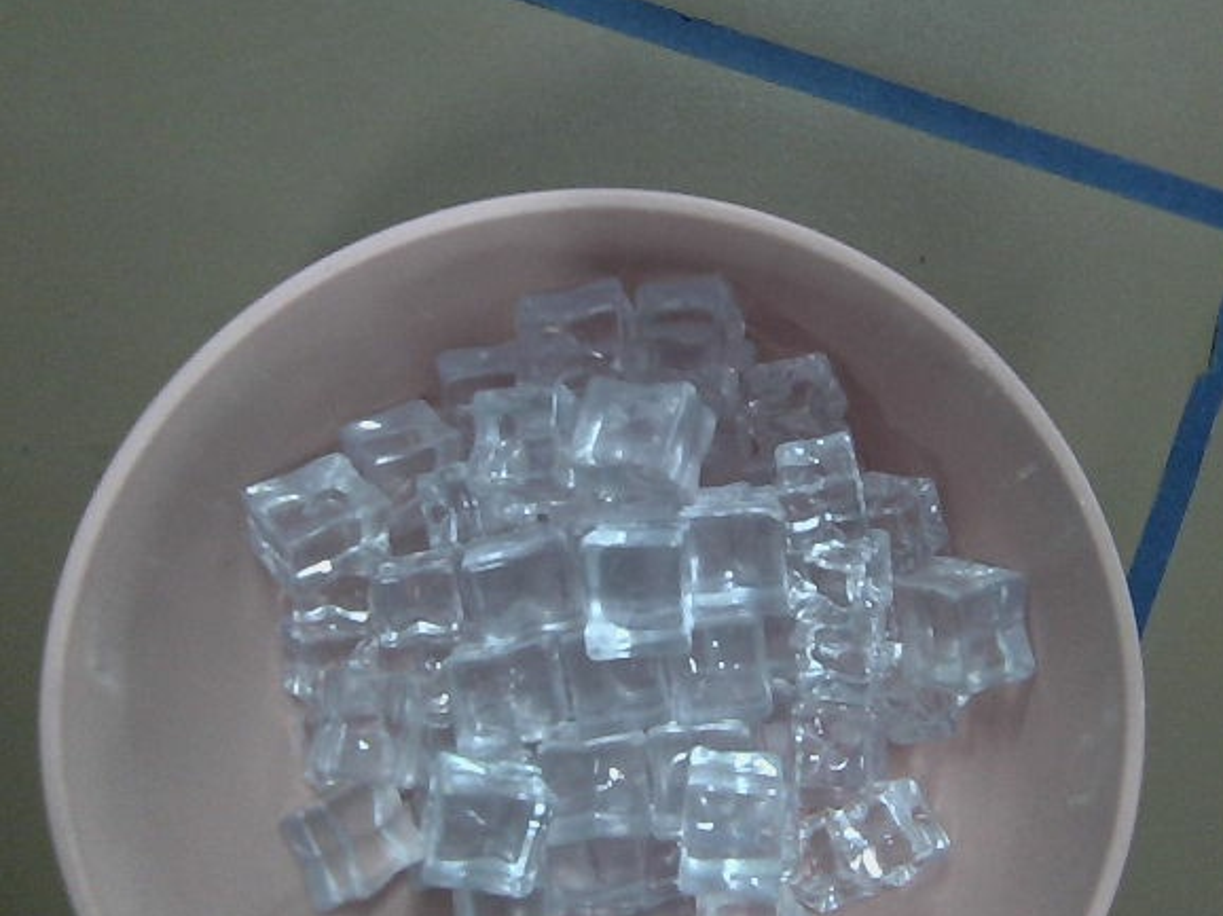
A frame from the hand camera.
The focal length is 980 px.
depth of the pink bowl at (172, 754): 21 cm
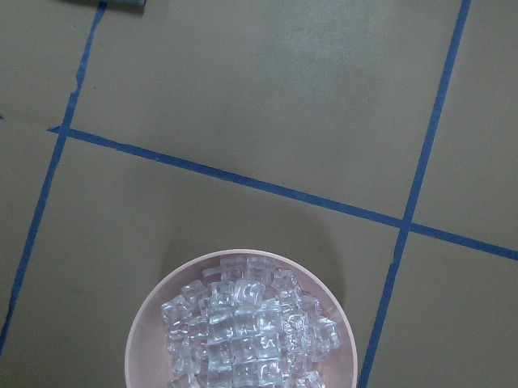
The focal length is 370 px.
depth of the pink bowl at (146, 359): 35 cm
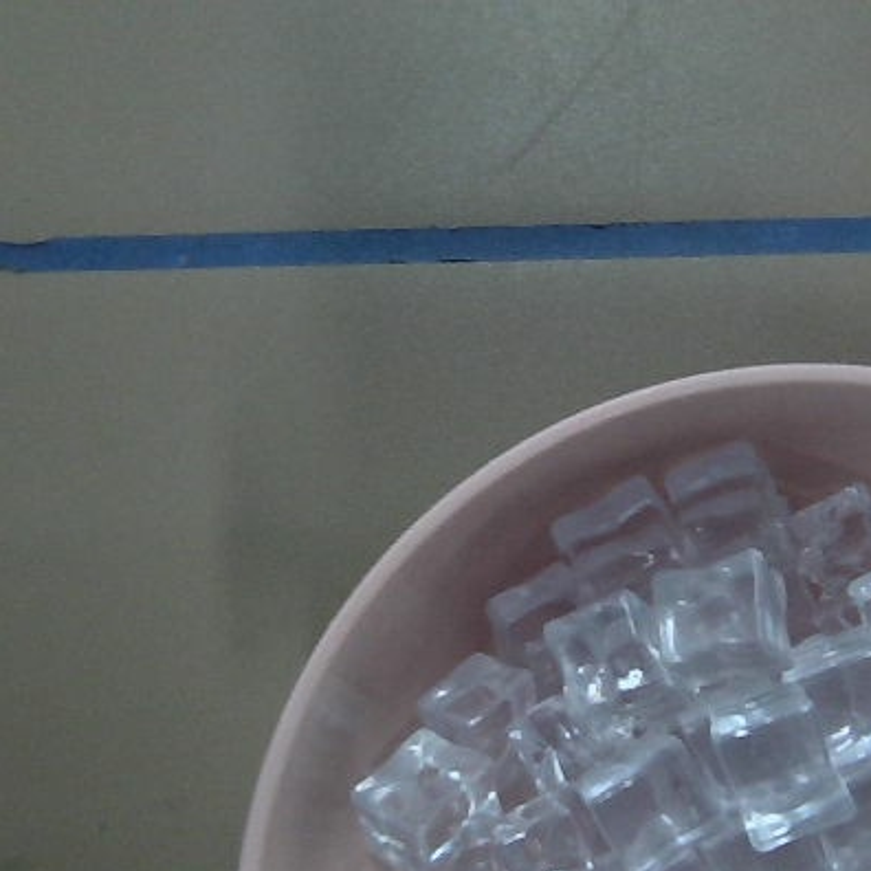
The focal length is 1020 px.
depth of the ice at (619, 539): 22 cm
